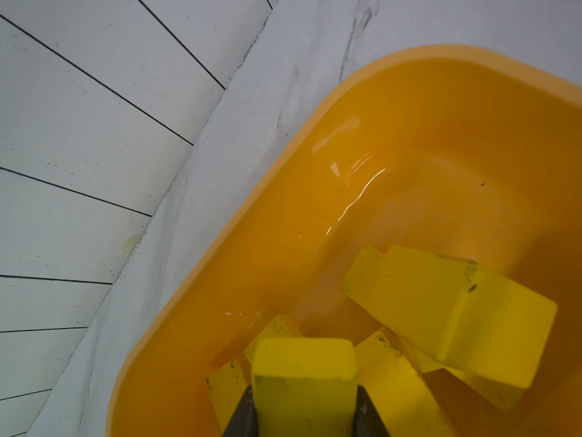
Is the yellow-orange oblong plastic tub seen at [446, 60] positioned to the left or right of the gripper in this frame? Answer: That's right.
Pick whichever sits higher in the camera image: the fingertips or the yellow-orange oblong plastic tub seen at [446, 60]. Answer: The yellow-orange oblong plastic tub seen at [446, 60] is higher in the camera image.
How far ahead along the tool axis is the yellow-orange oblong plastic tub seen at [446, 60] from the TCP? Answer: Something like 6 centimetres.
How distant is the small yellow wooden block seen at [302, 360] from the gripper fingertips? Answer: About 3 centimetres straight-line.
